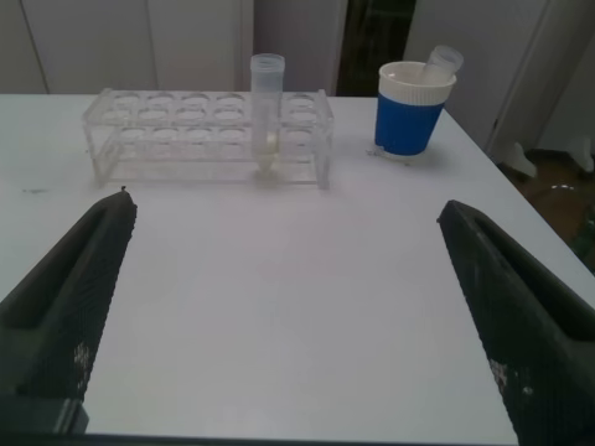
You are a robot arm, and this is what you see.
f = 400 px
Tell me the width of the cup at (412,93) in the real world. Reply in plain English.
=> The cup at (412,93) has a width of 6.3 cm.
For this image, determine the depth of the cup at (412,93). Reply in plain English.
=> Seen from the camera, the cup at (412,93) lies at a depth of 40.2 cm.
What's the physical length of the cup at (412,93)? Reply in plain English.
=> The longest measurement of the cup at (412,93) is around 10.5 cm.
